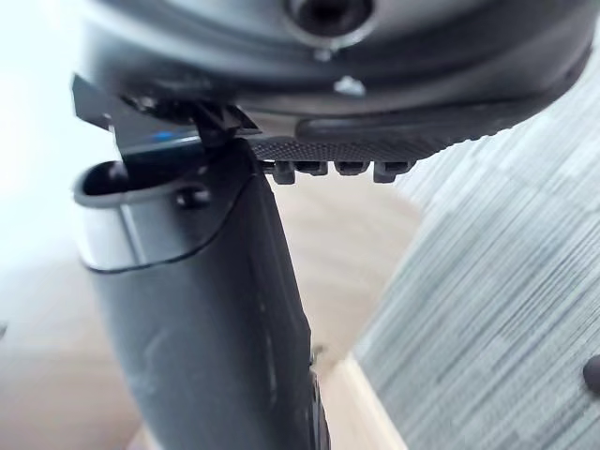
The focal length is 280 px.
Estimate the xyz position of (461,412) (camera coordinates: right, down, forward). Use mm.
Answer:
(302, 354, 545)

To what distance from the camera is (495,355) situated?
0.529m

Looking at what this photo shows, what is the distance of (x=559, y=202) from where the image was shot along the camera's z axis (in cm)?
51.5

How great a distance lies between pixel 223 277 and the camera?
0.179 feet

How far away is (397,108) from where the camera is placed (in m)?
0.054

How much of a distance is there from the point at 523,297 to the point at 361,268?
303 mm

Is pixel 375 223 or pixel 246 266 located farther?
pixel 375 223

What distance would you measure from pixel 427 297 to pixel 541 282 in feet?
0.711

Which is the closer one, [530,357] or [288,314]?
[288,314]

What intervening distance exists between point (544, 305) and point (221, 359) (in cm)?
62.8

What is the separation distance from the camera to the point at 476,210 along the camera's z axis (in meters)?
0.624

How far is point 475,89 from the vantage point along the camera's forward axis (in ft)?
0.165

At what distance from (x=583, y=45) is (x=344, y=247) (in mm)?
548

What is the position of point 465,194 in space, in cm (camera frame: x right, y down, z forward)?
(36.9, -8.0, 65.3)

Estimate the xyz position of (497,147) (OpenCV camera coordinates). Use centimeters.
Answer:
(42.4, -18.0, 62.5)

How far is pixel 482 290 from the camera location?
0.575 m

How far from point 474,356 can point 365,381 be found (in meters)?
0.271

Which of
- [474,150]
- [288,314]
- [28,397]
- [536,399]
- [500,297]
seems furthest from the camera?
[474,150]

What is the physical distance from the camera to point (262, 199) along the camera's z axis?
64mm

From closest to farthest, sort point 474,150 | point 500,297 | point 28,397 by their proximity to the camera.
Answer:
1. point 28,397
2. point 500,297
3. point 474,150

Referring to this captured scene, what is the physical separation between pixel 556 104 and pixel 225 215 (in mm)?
761

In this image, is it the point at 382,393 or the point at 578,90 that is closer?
the point at 578,90

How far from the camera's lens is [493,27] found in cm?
4.0
